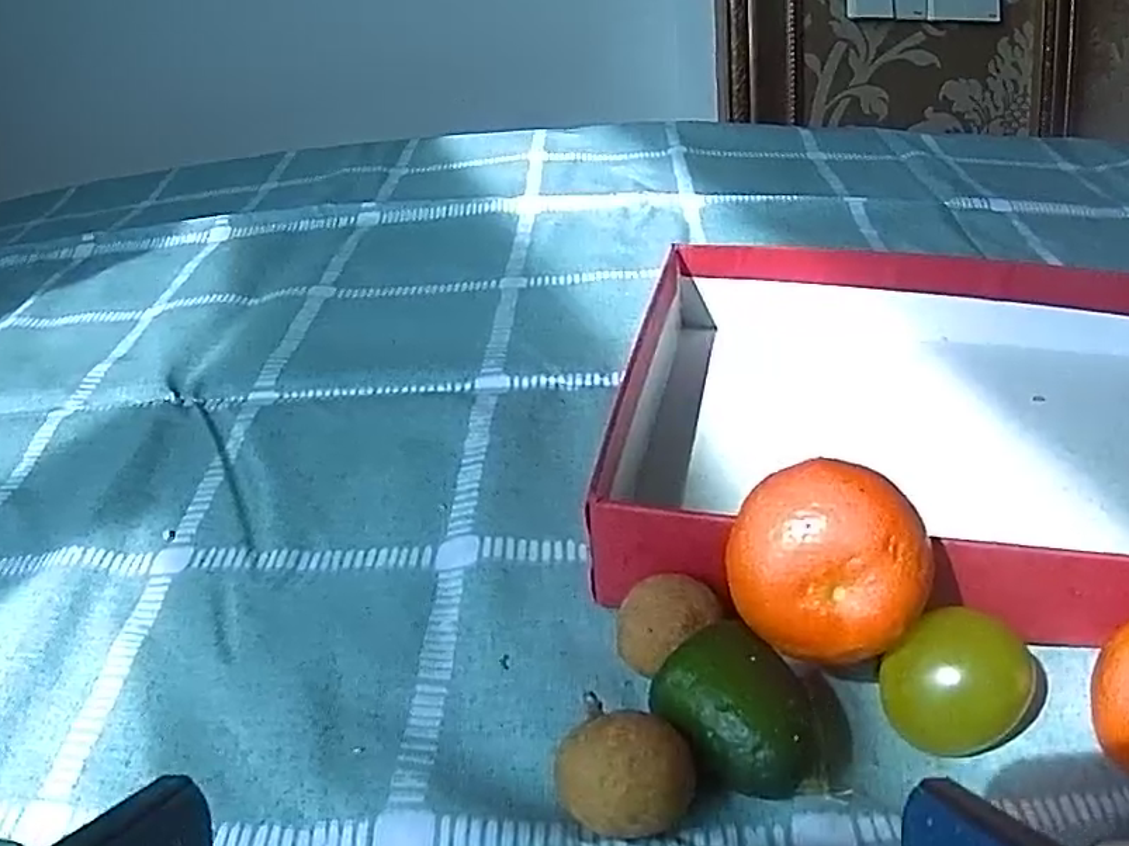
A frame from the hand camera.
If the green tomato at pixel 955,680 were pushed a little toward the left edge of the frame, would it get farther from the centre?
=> no
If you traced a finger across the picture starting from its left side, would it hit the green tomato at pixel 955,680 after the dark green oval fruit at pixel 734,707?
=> yes
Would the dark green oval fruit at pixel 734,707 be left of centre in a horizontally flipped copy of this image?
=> yes
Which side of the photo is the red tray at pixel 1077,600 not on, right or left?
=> left
